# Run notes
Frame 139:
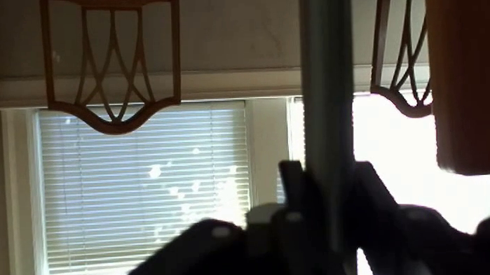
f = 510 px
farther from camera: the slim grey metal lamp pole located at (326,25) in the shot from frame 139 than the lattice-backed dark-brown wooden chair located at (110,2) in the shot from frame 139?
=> no
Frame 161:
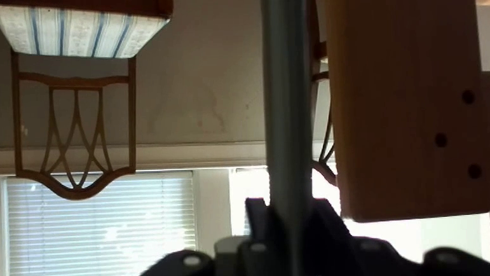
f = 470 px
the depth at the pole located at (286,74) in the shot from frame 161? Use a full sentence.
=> The scene depth at the pole located at (286,74) in the shot from frame 161 is 15 cm.
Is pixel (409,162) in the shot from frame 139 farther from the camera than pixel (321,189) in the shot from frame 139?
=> yes
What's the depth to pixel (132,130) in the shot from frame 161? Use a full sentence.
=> Measured from the camera, pixel (132,130) in the shot from frame 161 is 160 cm away.
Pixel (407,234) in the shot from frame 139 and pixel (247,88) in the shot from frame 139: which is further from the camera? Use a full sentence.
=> Between pixel (407,234) in the shot from frame 139 and pixel (247,88) in the shot from frame 139, the more distant from the lens is pixel (247,88) in the shot from frame 139.
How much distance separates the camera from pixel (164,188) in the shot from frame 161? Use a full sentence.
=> The distance from the camera to pixel (164,188) in the shot from frame 161 is 173 cm.
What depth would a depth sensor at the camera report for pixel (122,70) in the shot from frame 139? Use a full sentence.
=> In camera coordinates, pixel (122,70) in the shot from frame 139 has a depth of 155 cm.
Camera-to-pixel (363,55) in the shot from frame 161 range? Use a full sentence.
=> Relative to the camera, pixel (363,55) in the shot from frame 161 sits at a depth of 39 cm.
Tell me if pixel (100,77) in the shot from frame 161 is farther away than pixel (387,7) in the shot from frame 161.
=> yes
